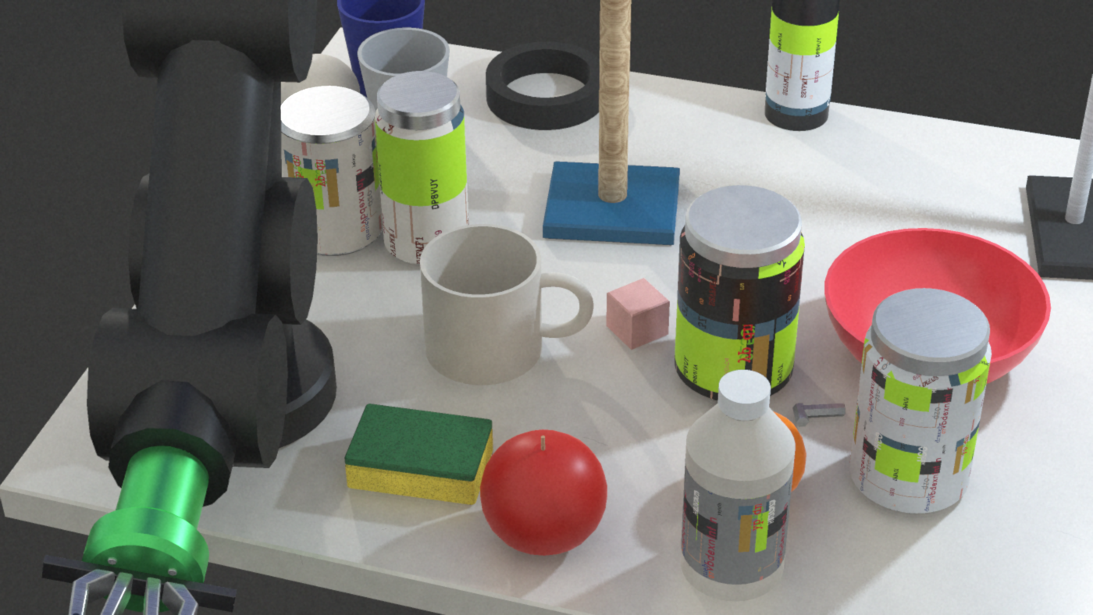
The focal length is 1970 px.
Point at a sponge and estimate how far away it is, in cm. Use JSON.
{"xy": [419, 453], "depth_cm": 128.3}
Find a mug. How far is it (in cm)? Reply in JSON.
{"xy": [493, 321], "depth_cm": 134.3}
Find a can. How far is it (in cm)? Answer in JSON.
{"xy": [335, 164], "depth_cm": 143.9}
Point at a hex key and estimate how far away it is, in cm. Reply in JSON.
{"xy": [817, 412], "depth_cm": 134.4}
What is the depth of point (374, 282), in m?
1.47
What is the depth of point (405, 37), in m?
1.59
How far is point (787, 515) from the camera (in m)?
1.20
